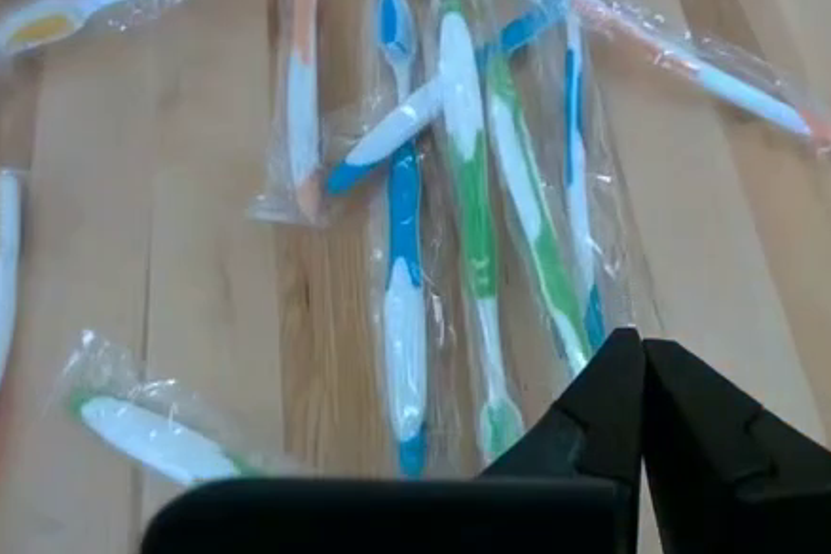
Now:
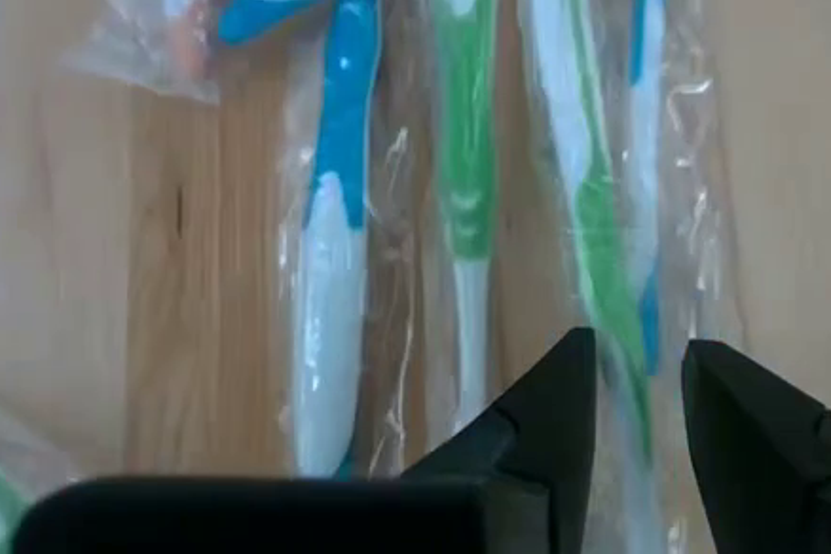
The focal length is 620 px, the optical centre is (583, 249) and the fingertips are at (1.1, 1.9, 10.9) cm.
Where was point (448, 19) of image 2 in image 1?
[461, 163]
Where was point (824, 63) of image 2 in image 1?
[686, 159]
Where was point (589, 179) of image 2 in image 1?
[542, 236]
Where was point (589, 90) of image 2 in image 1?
[536, 189]
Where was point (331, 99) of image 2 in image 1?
[395, 216]
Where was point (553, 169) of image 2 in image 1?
[522, 236]
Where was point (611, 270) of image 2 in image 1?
[564, 284]
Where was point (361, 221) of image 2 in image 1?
[419, 283]
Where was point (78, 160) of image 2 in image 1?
[247, 270]
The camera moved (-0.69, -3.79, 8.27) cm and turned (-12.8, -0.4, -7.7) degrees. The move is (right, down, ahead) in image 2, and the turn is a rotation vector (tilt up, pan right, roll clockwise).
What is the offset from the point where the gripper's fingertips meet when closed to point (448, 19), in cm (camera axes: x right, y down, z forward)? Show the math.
In image 1: (461, 163)
Lens distortion: small
Corrected for the turn = (461, 163) rotated by (12.8, 0.4, 7.7) degrees = (481, -1)
Parallax in x = 481 - 448 = 33 px
Pixels from centre = 481 - 583 = -102 px
Depth = (focal length * move right - pixels from centre * move ahead) / parallax = (620 * (-0.69) - (-102) * 8.27) / 33 = (-427.8 - (-843.54)) / 33 = 415.74 / 33 = 12.6 cm
Right of the camera = (x - centre x) * depth / focal length = (448 - 583) * 12.6 / 620 = -2.7 cm
Down from the camera = (y - centre y) * depth / focal length = (19 - 249) * 12.6 / 620 = -4.7 cm
From the fingertips = (right, down, depth) - fingertips = (-2.7, -4.7, 12.6) - (1.1, 1.9, 10.9) = (-3.8, -6.6, 1.7) cm
Between the fingers? no
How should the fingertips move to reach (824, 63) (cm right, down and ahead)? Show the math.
In image 1: (686, 159)
Lens distortion: small
Corrected for the turn = (686, 159) rotated by (12.8, 0.4, 7.7) degrees = (718, 27)
Parallax in x = 718 - 824 = -106 px
Pixels from centre = 718 - 583 = 135 px
Depth = (focal length * move right - pixels from centre * move ahead) / parallax = (620 * (-0.69) - 135 * 8.27) / (-106) = (-427.8 - 1116.45) / (-106) = -1544.25 / (-106) = 14.6 cm
Right of the camera = (x - centre x) * depth / focal length = (824 - 583) * 14.6 / 620 = 5.7 cm
Down from the camera = (y - centre y) * depth / focal length = (63 - 249) * 14.6 / 620 = -4.4 cm
From the fingertips = (right, down, depth) - fingertips = (5.7, -4.4, 14.6) - (1.1, 1.9, 10.9) = (4.6, -6.3, 3.7) cm
Between the fingers? no
